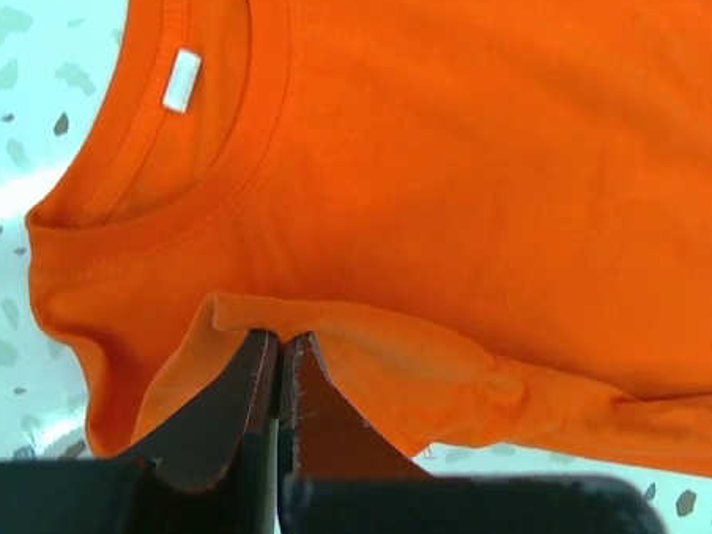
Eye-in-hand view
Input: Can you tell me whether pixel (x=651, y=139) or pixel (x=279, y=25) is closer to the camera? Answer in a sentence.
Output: Of pixel (x=651, y=139) and pixel (x=279, y=25), the lower depth value goes to pixel (x=279, y=25).
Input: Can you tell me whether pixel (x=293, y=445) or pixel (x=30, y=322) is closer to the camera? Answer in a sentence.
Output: Of pixel (x=293, y=445) and pixel (x=30, y=322), the lower depth value goes to pixel (x=293, y=445).
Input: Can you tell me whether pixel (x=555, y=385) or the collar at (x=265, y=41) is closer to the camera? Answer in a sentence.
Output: Of pixel (x=555, y=385) and the collar at (x=265, y=41), the lower depth value goes to the collar at (x=265, y=41).
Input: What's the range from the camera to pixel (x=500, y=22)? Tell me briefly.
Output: From the viewpoint of this photo, pixel (x=500, y=22) is 0.297m away.
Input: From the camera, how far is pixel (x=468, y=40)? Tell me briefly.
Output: Pixel (x=468, y=40) appears at a camera distance of 0.295m.
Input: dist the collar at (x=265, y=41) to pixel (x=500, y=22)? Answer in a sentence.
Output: A string stretched from the collar at (x=265, y=41) to pixel (x=500, y=22) would measure 0.115m.
